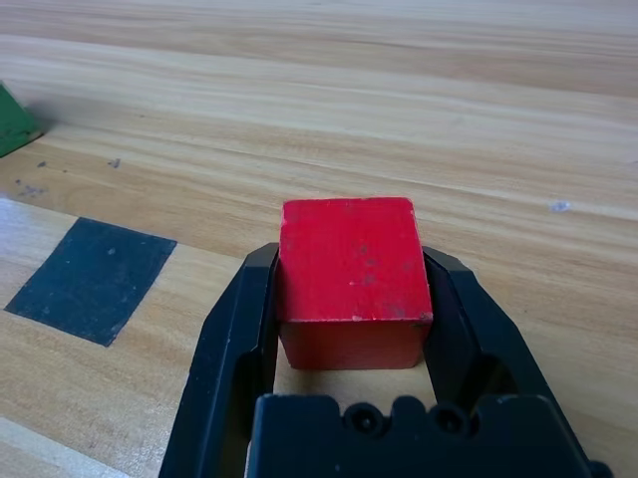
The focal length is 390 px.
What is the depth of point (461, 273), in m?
0.10
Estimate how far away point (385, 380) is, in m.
0.13
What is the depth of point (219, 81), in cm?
25.4
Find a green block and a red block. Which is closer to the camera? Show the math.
Green block: at (18, 126), depth ≈ 22.6 cm
Red block: at (353, 293), depth ≈ 10.5 cm
Depths: 10.5 < 22.6
Closer to the camera: red block
